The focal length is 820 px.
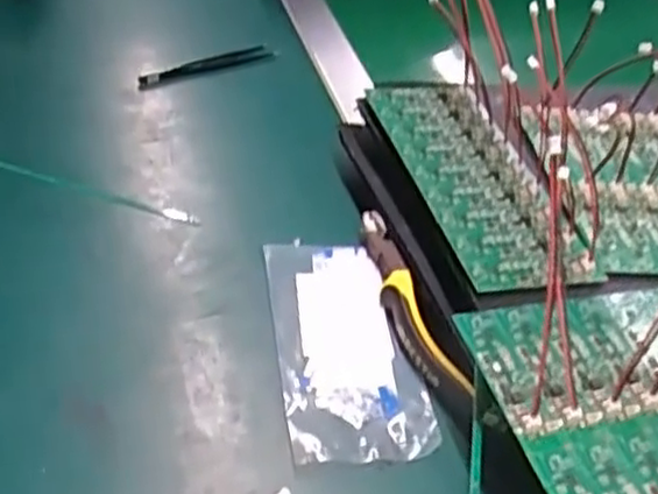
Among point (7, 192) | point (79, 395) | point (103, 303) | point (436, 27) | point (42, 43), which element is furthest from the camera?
point (436, 27)

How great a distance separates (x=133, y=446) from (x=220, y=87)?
1.127 feet

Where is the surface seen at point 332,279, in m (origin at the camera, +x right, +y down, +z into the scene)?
(0.002, 0.020, 0.517)

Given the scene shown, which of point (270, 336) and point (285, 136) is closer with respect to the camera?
point (270, 336)

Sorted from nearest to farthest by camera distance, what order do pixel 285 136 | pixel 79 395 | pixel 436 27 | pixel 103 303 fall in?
pixel 79 395 → pixel 103 303 → pixel 285 136 → pixel 436 27

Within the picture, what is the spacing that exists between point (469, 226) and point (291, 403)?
5.76 inches

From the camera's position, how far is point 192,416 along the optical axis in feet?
1.42

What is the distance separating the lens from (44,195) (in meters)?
0.55

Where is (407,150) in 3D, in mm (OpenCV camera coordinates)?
(50, -62, 526)

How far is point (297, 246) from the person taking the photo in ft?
1.73

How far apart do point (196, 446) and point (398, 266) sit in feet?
0.57

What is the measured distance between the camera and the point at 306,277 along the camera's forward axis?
514 mm

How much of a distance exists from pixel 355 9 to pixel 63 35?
1.070 ft

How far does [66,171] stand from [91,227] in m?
0.06

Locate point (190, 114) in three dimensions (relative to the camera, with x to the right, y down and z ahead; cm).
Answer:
(-10.7, -10.2, 63.1)

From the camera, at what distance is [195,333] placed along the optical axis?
47.3 centimetres

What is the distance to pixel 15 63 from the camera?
2.304ft

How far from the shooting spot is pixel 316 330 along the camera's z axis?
47.6 centimetres

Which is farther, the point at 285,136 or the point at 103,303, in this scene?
the point at 285,136

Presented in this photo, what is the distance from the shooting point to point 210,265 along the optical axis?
0.51 meters

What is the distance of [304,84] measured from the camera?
2.189 ft

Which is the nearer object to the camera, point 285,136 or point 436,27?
point 285,136

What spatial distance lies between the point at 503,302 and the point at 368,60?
0.59m
